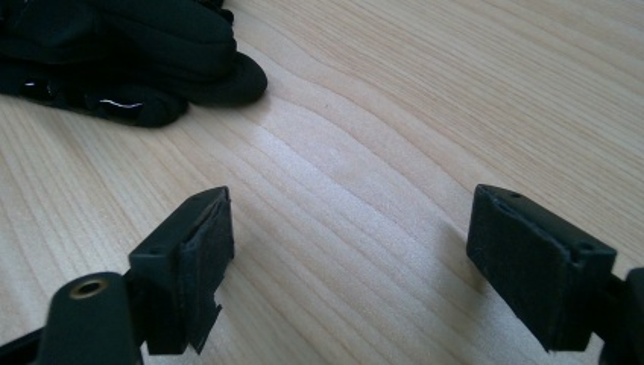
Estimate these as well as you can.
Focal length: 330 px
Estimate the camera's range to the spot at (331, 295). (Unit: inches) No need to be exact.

Approximately 4 in.

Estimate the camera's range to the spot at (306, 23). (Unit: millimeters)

Approximately 157 mm.

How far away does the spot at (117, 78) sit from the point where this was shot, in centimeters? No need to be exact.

Approximately 12 cm.

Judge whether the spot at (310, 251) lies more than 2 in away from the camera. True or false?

True.

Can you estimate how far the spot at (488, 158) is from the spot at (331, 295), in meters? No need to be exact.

Approximately 0.08 m.

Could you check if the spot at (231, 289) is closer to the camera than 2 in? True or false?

False.

